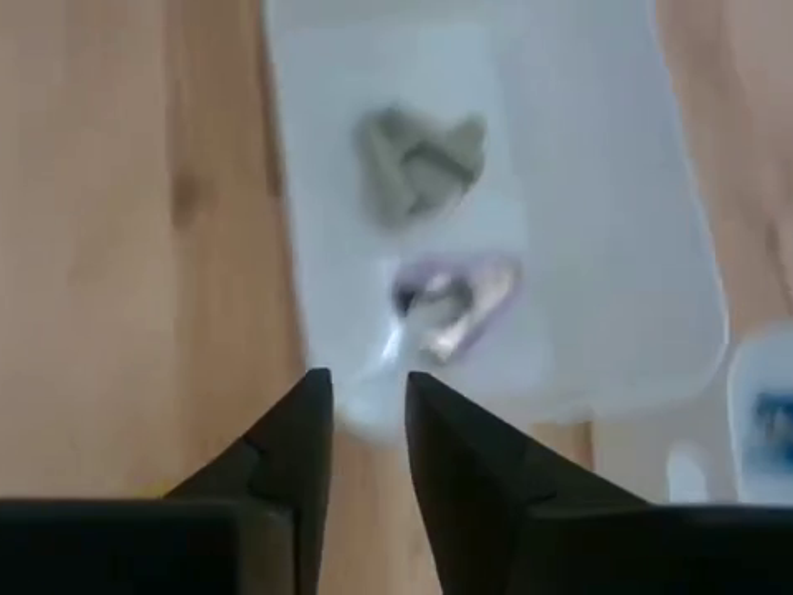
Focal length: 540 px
Which way is the white plastic tub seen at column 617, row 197 from the gripper, left or right? Use a full sentence. Aligning the TCP with the white plastic tub requires a shift to the right.
Would moving the gripper 30 centimeters in its pointing direction leave it still before the white plastic tub? No.
